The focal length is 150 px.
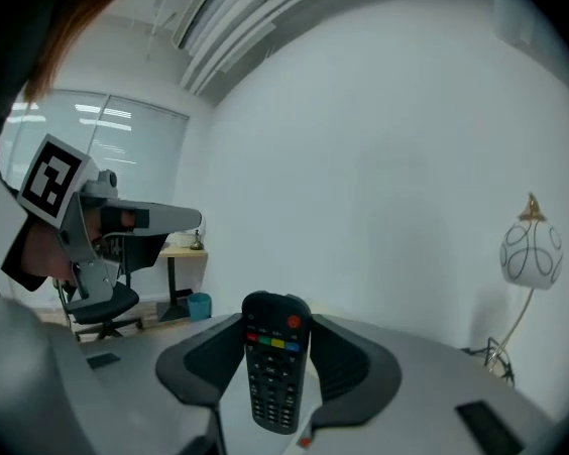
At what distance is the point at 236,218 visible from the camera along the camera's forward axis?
100.7 centimetres

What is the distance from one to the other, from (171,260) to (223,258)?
0.627m

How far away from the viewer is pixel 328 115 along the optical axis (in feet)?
1.936

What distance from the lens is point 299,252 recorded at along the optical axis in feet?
2.124

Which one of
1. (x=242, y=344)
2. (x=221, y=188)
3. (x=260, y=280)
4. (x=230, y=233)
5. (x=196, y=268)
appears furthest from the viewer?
(x=196, y=268)

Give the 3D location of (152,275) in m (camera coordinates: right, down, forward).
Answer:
(-1.425, 0.505, 1.283)

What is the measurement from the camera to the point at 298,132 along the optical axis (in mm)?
701

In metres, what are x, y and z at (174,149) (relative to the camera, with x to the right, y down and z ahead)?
(-1.271, -0.927, 1.446)

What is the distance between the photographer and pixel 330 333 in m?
0.069

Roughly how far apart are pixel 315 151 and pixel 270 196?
312mm

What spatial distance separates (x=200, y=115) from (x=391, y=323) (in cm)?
256.4

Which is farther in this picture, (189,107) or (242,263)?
(189,107)

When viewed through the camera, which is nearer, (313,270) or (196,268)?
(313,270)

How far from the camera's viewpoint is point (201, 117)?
159.9 centimetres

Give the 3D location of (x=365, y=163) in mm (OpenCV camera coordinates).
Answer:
(283, -224, 484)

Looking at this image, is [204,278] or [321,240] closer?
[321,240]

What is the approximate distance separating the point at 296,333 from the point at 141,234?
0.156 m

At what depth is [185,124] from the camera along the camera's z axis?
1481mm

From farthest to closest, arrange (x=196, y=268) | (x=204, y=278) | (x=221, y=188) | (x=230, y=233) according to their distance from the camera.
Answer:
(x=196, y=268)
(x=204, y=278)
(x=221, y=188)
(x=230, y=233)

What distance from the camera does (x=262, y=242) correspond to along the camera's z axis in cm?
80.9

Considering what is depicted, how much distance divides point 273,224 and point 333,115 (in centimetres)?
57.5

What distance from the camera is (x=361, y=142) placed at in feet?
1.622

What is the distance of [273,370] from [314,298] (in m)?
0.544
